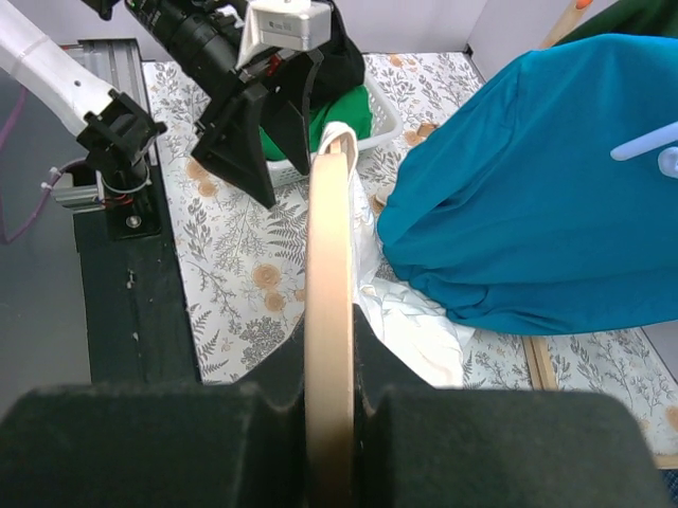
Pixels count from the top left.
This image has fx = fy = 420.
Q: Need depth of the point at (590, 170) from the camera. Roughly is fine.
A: Its depth is about 336 millimeters.
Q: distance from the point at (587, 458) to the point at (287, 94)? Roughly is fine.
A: They're about 408 millimeters apart.
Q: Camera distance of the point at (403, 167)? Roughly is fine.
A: 460 millimeters from the camera.
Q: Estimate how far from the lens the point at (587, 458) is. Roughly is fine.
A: The point at (587, 458) sits about 31 millimeters away.
